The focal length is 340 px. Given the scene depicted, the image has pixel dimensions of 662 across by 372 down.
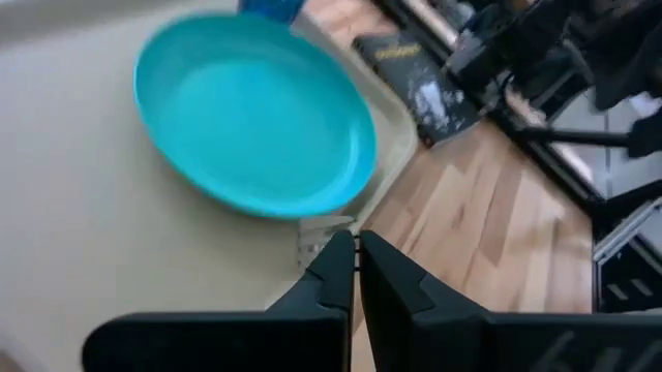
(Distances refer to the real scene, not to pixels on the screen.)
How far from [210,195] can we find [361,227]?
0.546ft

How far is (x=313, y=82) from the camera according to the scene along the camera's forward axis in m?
0.398

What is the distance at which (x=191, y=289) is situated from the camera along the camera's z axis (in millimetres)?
260

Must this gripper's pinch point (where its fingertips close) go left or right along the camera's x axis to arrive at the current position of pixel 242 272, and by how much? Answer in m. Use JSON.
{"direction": "left", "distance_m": 0.088}

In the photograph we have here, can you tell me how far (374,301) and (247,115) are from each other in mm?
306

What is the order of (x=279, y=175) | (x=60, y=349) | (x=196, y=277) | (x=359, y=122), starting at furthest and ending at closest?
(x=359, y=122) → (x=279, y=175) → (x=196, y=277) → (x=60, y=349)

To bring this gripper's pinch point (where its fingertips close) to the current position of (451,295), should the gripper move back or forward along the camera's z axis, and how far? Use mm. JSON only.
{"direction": "back", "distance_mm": 44}

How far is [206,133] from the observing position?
1.042ft

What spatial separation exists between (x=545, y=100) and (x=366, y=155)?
39.6cm

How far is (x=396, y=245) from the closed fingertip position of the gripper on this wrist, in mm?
285

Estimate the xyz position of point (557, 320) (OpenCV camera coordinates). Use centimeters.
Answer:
(2.3, 1.4, 3.5)

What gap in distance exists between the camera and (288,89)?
0.386 m

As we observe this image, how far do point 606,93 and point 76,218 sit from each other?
0.435 m

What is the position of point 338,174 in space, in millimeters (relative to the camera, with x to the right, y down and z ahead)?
(6, -16, 361)

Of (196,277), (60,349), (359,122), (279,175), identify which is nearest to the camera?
(60,349)

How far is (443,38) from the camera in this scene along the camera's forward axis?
2.181 feet

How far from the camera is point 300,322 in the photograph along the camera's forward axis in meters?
0.035

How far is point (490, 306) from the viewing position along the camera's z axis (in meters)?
0.411

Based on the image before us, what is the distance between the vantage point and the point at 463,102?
0.574m

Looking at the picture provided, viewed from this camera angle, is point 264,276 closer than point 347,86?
Yes

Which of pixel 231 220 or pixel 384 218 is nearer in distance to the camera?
pixel 231 220

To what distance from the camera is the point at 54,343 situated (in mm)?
207

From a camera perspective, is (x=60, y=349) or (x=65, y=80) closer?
(x=60, y=349)

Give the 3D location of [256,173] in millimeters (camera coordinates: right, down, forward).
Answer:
(-74, -15, 323)

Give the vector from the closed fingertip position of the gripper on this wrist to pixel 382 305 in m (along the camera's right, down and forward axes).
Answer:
(0.001, 0.007, -0.035)

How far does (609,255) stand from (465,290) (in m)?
0.374
